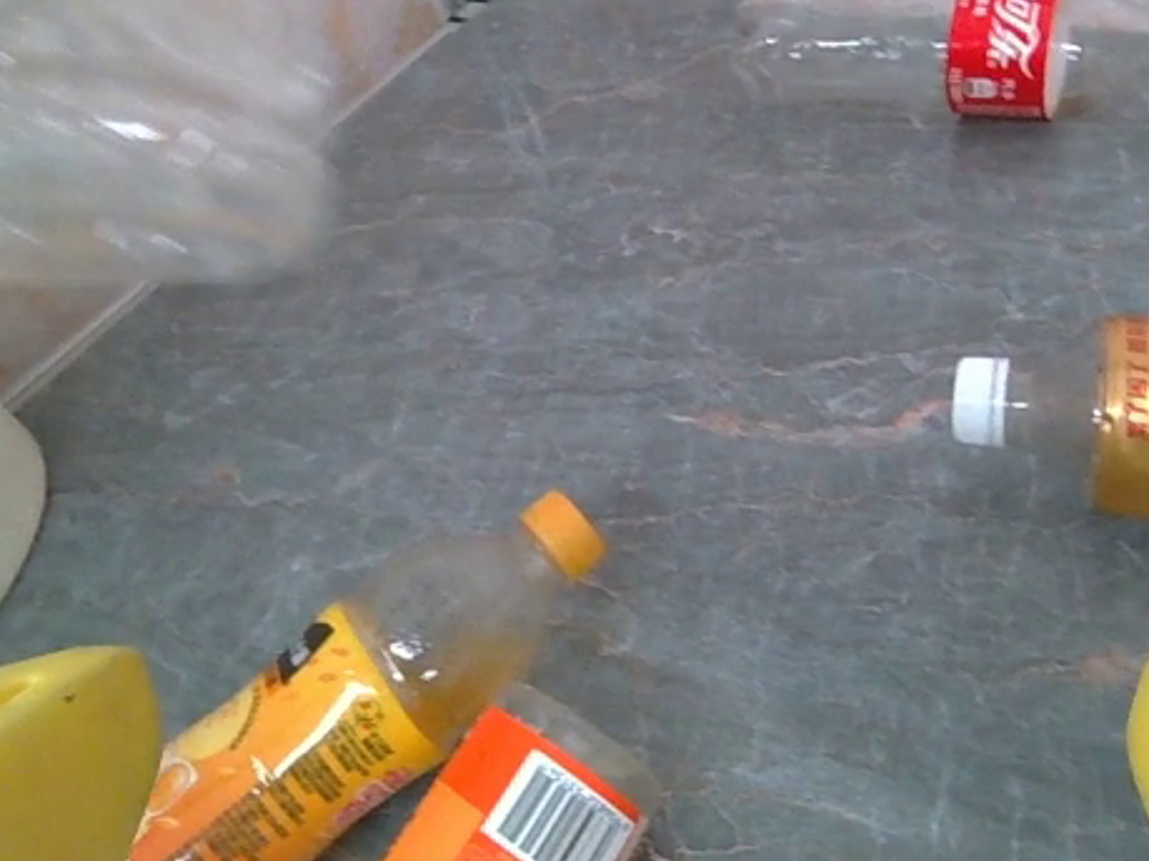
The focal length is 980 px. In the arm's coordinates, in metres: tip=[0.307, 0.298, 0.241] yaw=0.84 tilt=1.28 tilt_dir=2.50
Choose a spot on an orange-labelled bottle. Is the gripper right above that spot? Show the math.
Orange-labelled bottle: pixel (494, 834)
Spot straight below the gripper: below the picture
Gap right in the picture ≈ -0.086 m
Gap up in the picture ≈ 0.048 m
Picture right, in the arm's axes = (cos(yaw), sin(yaw)) = (cos(0.84), sin(0.84)) = (0.667, 0.745)
Picture up, in the arm's axes = (-sin(yaw), cos(yaw)) = (-0.745, 0.667)
Move = gap right × picture right + gap up × picture up = -0.086 × (0.667, 0.745) + 0.048 × (-0.745, 0.667) = (-0.093, -0.032) m
Target = tip + move = (0.307, 0.298) + (-0.093, -0.032) = (0.214, 0.266) m
Distance to move = √((-0.093)² + (-0.032)²) = 0.098 m
Lined up (within 0.02 m)? 0.098 ≥ 0.02, so no
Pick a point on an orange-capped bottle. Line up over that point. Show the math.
Orange-capped bottle: pixel (356, 697)
Spot straight below the gripper: below the picture
Gap right in the picture ≈ -0.135 m
Gap up in the picture ≈ 0.092 m
Picture right, in the arm's axes = (cos(yaw), sin(yaw)) = (cos(0.84), sin(0.84)) = (0.667, 0.745)
Picture up, in the arm's axes = (-sin(yaw), cos(yaw)) = (-0.745, 0.667)
Move = gap right × picture right + gap up × picture up = -0.135 × (0.667, 0.745) + 0.092 × (-0.745, 0.667) = (-0.159, -0.039) m
Target = tip + move = (0.307, 0.298) + (-0.159, -0.039) = (0.148, 0.259) m
Distance to move = √((-0.159)² + (-0.039)²) = 0.164 m
Lined up before the move (within 0.02 m)? 0.164 ≥ 0.02, so no
